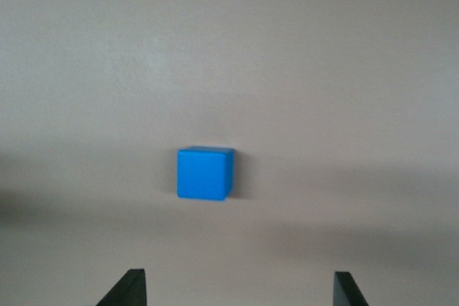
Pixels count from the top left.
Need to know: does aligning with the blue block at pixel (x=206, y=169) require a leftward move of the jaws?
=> Yes.
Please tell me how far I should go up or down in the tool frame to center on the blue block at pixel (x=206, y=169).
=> The up/down move of the end effector in its own frame that lines it up with the blue block at pixel (x=206, y=169) is 34 mm up.
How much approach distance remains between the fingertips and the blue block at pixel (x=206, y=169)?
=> The blue block at pixel (x=206, y=169) is 165 mm ahead.
